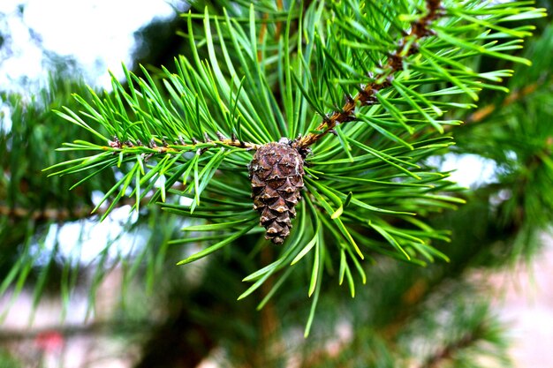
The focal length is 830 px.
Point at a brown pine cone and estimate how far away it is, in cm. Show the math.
Position in the image: (276, 187)
Opposite edges: (276, 143), (276, 244)
Apparent size = 244 - 143 = 101 px
Real size ~ 4.0 cm
Depth = focal length * real size / apparent size = 830 * 4.0 / 101 = 32.9 cm
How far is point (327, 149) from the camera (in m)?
0.366
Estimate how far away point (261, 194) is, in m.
0.330
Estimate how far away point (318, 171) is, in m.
0.353
